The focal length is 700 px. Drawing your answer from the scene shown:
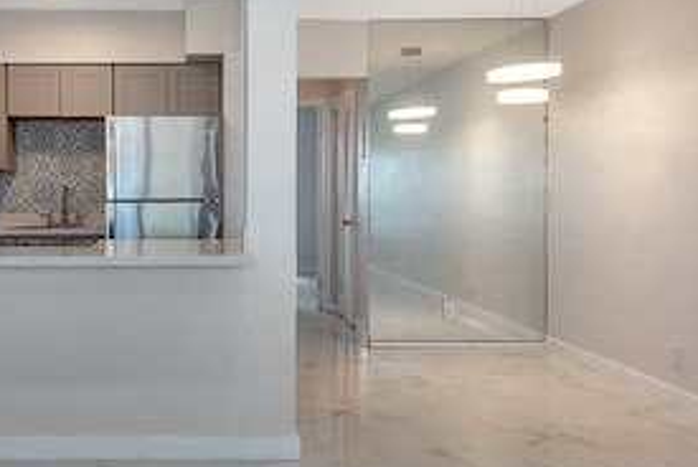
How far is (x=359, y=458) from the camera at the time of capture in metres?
3.23

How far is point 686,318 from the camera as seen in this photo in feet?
14.4

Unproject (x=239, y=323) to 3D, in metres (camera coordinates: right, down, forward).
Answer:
(-0.50, 0.40, 3.06)

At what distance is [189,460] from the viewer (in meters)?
3.00

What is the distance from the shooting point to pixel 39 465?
9.15ft

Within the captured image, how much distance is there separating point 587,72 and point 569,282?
4.84 ft

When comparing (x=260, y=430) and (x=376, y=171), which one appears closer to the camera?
(x=260, y=430)

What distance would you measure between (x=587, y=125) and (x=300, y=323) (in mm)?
2754

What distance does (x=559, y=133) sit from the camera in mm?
5646

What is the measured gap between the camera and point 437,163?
602cm

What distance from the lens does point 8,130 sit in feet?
15.4

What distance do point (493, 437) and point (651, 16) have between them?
2.64 meters

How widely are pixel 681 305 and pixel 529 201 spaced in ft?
5.45

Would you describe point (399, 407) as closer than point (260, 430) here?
No

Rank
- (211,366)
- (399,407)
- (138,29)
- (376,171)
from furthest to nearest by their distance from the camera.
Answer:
(376,171), (138,29), (399,407), (211,366)

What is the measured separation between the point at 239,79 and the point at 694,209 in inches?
106

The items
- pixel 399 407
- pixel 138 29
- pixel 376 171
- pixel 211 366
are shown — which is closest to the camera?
pixel 211 366

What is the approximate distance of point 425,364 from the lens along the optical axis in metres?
5.19

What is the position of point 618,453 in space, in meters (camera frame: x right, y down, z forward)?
(1.15, 1.00, 3.59)

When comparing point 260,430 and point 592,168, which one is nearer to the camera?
point 260,430

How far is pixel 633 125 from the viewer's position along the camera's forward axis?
482cm

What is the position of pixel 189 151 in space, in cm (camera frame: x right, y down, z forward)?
(-110, -56, 459)

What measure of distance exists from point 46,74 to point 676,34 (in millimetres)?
3907
